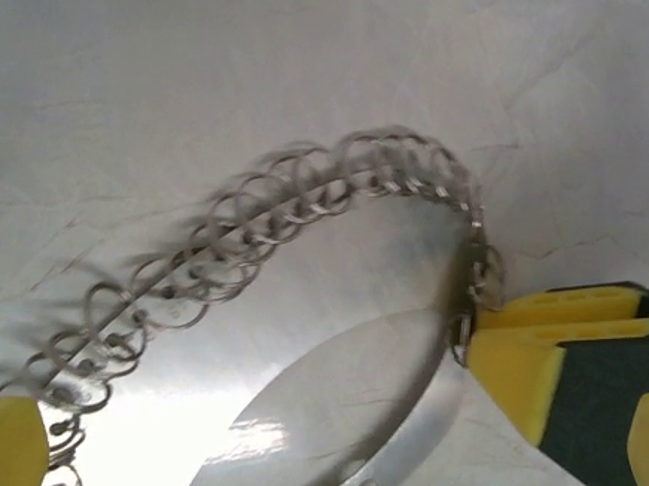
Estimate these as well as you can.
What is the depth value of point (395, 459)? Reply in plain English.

The depth of point (395, 459) is 23.2 cm.

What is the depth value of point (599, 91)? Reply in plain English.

The depth of point (599, 91) is 26.3 cm.

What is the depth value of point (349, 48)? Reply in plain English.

The depth of point (349, 48) is 19.1 cm.

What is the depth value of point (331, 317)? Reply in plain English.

The depth of point (331, 317) is 20.5 cm.

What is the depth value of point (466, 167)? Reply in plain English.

The depth of point (466, 167) is 22.7 cm.

